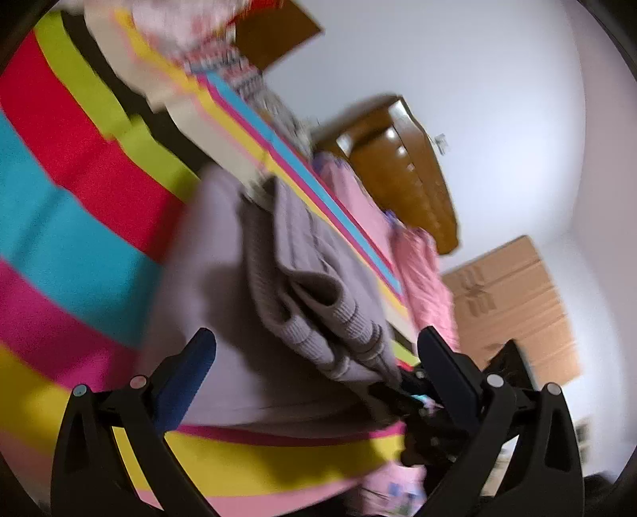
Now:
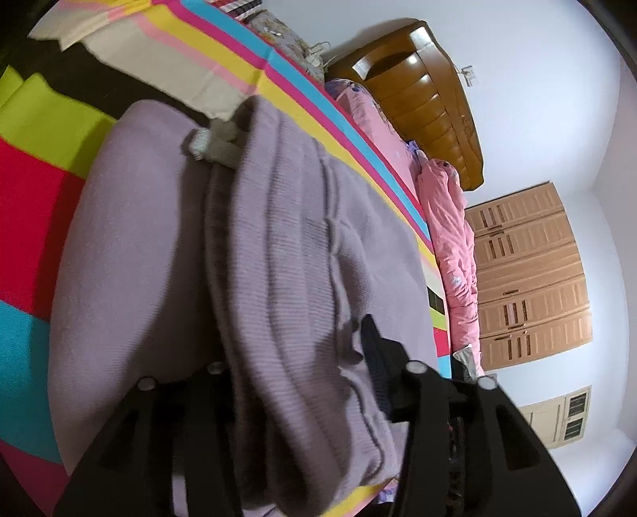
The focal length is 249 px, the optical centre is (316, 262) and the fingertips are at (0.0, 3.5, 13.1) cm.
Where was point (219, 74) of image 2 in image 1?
[242, 153]
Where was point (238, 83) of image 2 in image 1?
[253, 159]
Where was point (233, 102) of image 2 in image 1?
[252, 174]
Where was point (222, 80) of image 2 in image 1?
[244, 157]
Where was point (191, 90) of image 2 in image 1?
[228, 160]
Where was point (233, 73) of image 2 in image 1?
[249, 152]
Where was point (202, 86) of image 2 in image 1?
[233, 158]
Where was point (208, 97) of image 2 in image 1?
[237, 168]
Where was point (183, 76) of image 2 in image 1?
[222, 150]
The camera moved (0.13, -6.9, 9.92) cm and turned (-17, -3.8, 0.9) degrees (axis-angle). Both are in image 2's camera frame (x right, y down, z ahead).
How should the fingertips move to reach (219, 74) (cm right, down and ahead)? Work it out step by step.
In image 1: (242, 153)
Lens distortion: too large to triangulate
Estimated depth ≈ 16.9 cm
Right of the camera ≈ -9.1 cm
Down from the camera ≈ -17.6 cm
Offset = (right, down, depth) − fingertips = (-9.1, -17.6, 16.9) − (0.0, 3.5, 13.1) = (-9.1, -21.1, 3.8) cm
If I closed now, would that point be between the fingertips? no
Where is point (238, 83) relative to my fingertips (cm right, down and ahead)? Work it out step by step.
In image 1: (253, 159)
Lens distortion: too large to triangulate
Estimated depth ≈ 18.7 cm
Right of the camera ≈ -7.7 cm
Down from the camera ≈ -17.6 cm
Offset = (right, down, depth) − fingertips = (-7.7, -17.6, 18.7) − (0.0, 3.5, 13.1) = (-7.7, -21.1, 5.6) cm
If I closed now, would that point be between the fingertips? no
